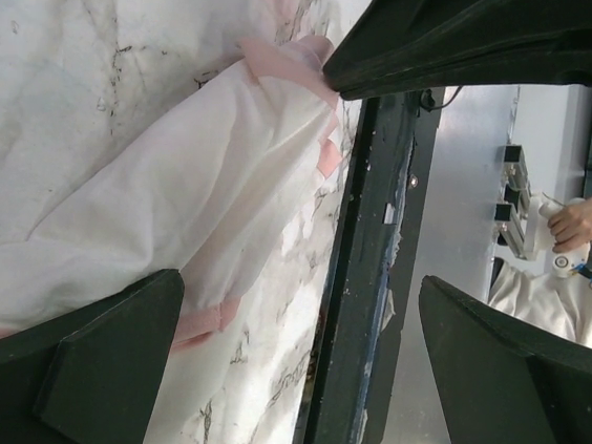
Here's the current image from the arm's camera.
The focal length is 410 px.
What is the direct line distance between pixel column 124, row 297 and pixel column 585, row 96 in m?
2.465
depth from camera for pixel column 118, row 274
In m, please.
0.117
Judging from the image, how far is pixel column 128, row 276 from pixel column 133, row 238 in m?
0.011
